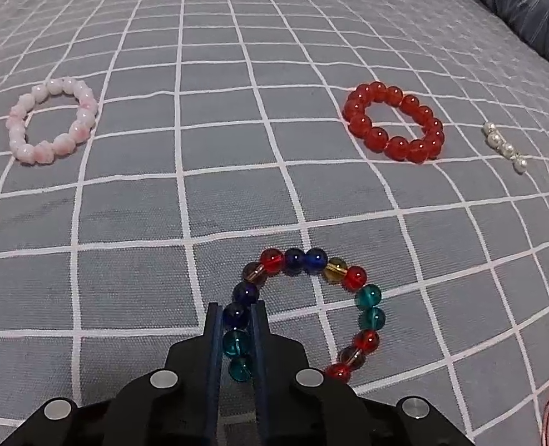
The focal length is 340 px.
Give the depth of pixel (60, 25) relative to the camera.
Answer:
26.2 centimeters.
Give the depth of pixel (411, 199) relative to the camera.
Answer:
17.1 centimeters.
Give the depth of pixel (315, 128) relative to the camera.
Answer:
19.3 centimeters.
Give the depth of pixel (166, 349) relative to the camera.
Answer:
11.3 centimeters.
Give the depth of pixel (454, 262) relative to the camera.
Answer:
15.4 centimeters.
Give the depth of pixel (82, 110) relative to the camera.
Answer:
16.9 centimeters.
